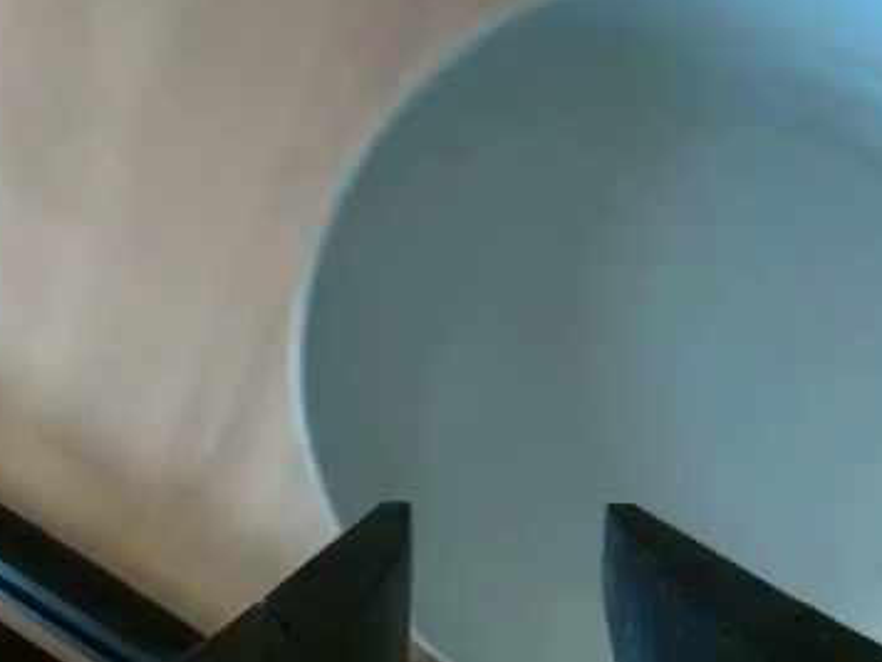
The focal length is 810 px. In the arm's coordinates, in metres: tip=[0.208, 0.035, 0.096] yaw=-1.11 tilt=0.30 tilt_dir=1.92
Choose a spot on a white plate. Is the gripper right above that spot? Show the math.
White plate: pixel (764, 321)
Where the gripper would land: (607, 349)
Offset right in the image ≈ 0.038 m
Offset up in the image ≈ 0.010 m
Image right, in the arm's axes = (cos(yaw), sin(yaw)) = (cos(-1.11), sin(-1.11)) = (0.445, -0.896)
Image up, in the arm's axes = (-sin(yaw), cos(yaw)) = (0.896, 0.445)
Move = offset right * image right + offset up * image up = 0.038 * (0.445, -0.896) + 0.010 * (0.896, 0.445) = (0.026, -0.030) m
Target = tip + move = (0.208, 0.035) + (0.026, -0.030) = (0.234, 0.005) m
Length of the move = sqrt(0.026^2 + (-0.030)^2) = 0.040 m
Lined up (within 0.02 m)? 0.040 >= 0.02, so no
